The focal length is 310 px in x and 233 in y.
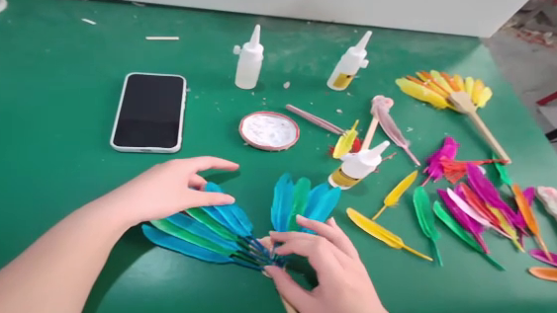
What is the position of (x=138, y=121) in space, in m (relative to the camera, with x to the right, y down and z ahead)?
(-0.163, -0.053, 0.353)

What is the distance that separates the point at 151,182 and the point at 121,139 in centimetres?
12.6

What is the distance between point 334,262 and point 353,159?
0.440 feet

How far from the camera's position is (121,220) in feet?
0.722

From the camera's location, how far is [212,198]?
284mm

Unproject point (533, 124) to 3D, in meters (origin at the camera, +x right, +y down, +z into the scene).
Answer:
(0.379, -0.058, 0.523)

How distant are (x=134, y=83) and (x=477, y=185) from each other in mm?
452

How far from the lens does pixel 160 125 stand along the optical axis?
13.94 inches

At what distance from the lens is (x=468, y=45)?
0.627 m

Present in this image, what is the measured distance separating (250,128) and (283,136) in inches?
1.68

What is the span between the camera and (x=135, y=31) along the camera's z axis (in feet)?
1.558

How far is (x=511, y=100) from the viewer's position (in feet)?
1.826

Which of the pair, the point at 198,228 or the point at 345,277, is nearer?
the point at 345,277

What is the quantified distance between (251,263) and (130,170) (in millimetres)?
179

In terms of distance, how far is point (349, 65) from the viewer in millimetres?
440

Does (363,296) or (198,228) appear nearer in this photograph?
(363,296)

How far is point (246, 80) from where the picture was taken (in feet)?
1.406

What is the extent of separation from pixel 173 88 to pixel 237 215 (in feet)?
0.768

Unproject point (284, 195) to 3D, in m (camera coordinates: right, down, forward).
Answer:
(0.005, 0.055, 0.318)

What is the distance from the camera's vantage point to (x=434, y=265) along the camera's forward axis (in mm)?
318
